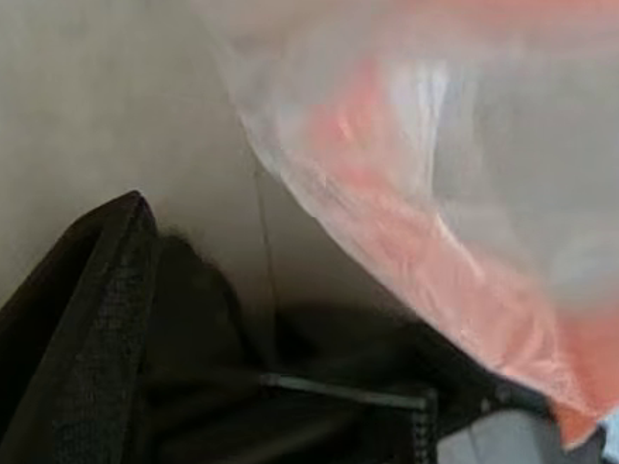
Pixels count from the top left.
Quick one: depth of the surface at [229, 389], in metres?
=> 0.451 metres
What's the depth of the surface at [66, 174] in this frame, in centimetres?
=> 55.2 centimetres
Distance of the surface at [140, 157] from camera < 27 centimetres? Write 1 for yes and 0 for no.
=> 0
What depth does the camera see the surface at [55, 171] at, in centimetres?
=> 54.6 centimetres
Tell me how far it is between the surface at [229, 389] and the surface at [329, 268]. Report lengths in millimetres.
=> 239 millimetres
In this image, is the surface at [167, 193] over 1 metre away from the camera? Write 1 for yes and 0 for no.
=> 0
